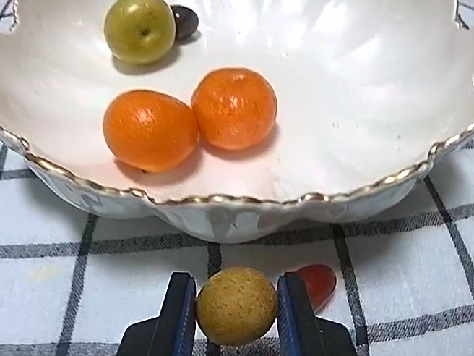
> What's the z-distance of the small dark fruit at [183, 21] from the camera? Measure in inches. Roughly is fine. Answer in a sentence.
From the lens, the small dark fruit at [183, 21] is about 12 inches away.
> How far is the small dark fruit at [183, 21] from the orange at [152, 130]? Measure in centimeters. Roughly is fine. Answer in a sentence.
The small dark fruit at [183, 21] and the orange at [152, 130] sit about 13 centimeters from each other.
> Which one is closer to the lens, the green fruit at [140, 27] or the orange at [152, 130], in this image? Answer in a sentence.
In this photo, of the green fruit at [140, 27] and the orange at [152, 130], the one closer to the camera is the orange.
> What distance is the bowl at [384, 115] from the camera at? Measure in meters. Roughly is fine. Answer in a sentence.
The z-distance from the camera to the bowl at [384, 115] is 0.25 meters.
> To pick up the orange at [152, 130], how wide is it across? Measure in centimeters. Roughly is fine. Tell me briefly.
Measured across, the orange at [152, 130] comes to 5 centimeters.
